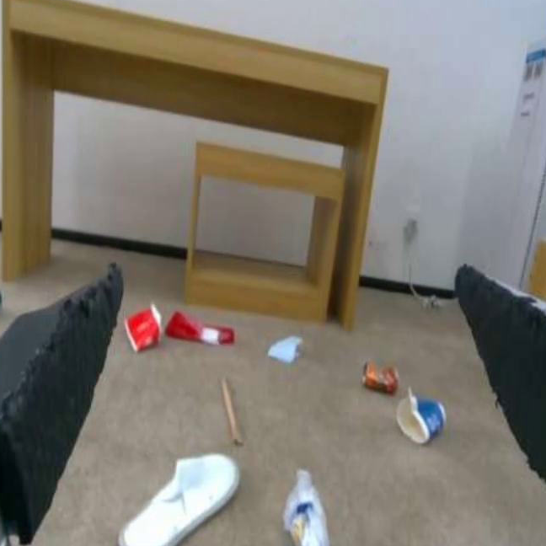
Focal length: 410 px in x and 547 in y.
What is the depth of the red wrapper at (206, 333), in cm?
129.2
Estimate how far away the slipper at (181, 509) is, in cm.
68.6
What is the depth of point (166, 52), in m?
1.388
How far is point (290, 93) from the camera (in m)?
1.735
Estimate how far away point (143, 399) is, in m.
0.990
